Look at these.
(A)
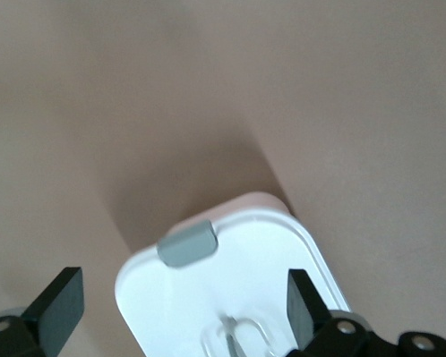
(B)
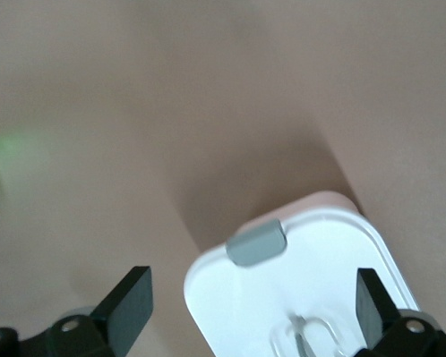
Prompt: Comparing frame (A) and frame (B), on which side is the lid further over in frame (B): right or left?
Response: right

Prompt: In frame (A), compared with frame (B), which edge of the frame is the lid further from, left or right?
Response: right

